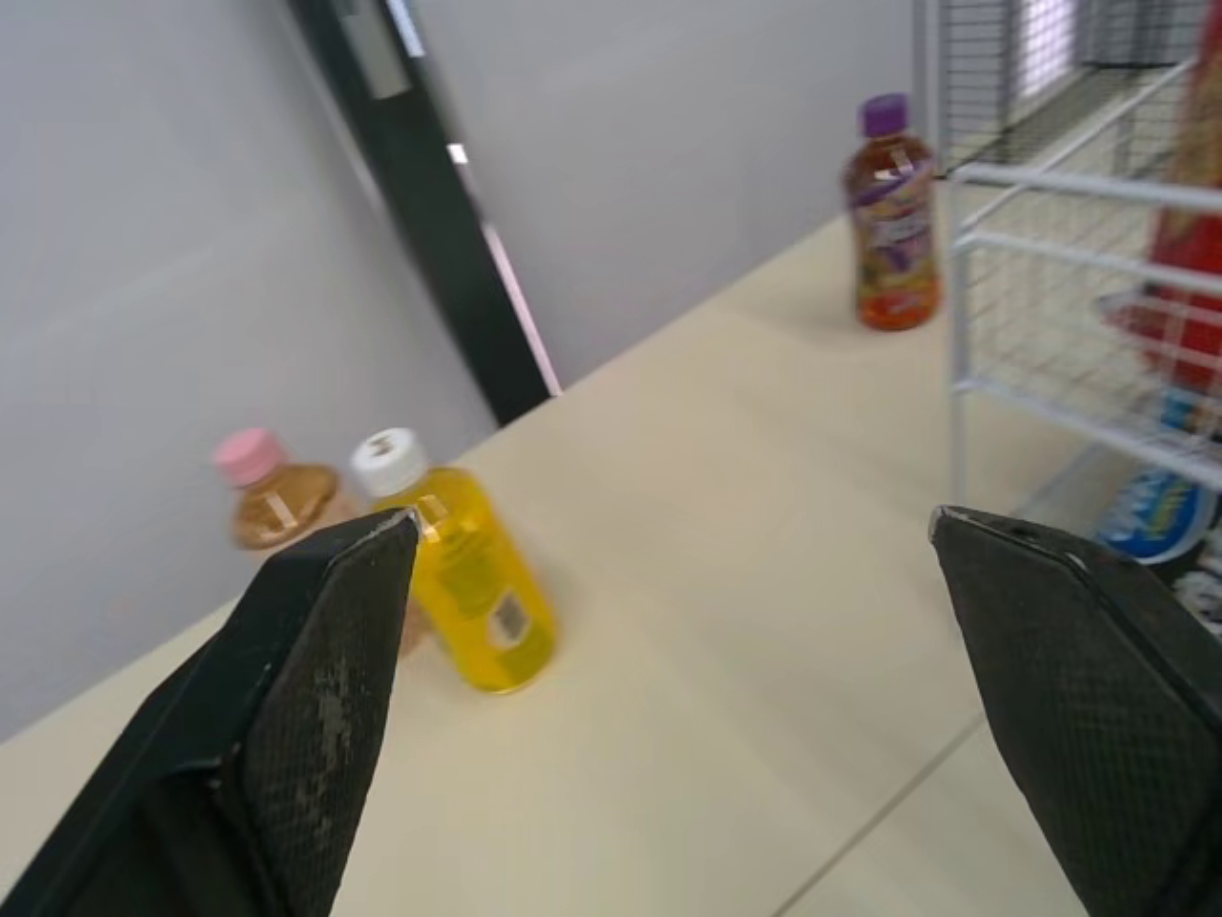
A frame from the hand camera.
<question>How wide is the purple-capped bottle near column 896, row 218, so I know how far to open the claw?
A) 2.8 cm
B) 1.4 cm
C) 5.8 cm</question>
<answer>C) 5.8 cm</answer>
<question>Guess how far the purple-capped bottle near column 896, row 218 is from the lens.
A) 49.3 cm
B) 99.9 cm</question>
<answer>A) 49.3 cm</answer>
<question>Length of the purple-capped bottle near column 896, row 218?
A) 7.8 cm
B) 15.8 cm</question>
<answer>B) 15.8 cm</answer>
